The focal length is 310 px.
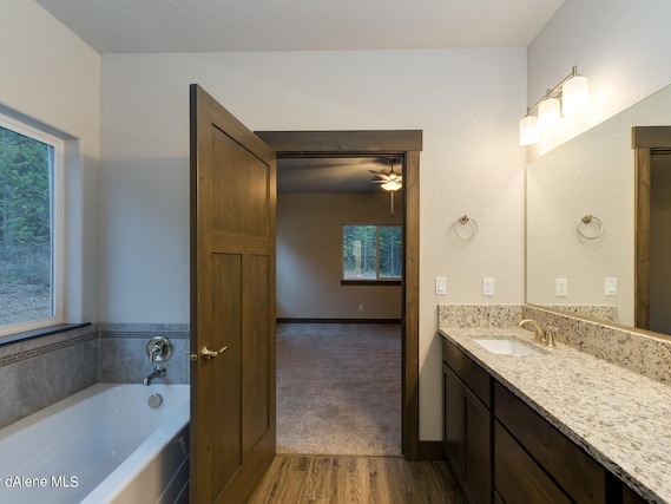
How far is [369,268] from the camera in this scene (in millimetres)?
6633

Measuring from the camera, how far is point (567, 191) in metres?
1.75

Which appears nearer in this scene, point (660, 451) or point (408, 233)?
point (660, 451)

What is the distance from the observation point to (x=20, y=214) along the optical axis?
1755 mm

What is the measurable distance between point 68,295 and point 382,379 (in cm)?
292

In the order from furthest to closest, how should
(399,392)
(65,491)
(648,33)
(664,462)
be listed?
(399,392) > (65,491) > (648,33) > (664,462)

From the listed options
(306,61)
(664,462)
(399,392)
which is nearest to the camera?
(664,462)

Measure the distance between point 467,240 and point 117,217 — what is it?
7.71ft

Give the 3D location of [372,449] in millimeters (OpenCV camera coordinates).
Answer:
(259, 1378, 2183)

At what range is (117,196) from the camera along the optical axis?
211 centimetres

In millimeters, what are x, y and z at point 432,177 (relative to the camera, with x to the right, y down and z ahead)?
(649, -496, 2079)

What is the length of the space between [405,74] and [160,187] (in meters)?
1.79

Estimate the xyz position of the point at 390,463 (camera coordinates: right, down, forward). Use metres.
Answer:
(0.37, 1.38, 2.04)

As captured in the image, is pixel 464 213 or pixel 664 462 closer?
pixel 664 462

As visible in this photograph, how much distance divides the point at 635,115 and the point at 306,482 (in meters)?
2.51

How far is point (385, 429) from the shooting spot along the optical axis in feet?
8.00

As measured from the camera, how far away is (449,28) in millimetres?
1872

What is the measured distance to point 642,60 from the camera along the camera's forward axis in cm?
130

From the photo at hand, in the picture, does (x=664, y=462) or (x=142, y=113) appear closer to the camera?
(x=664, y=462)

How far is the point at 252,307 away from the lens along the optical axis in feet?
5.88

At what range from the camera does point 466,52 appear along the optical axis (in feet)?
6.76

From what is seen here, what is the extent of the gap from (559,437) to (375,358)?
137 inches

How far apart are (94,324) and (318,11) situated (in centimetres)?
238
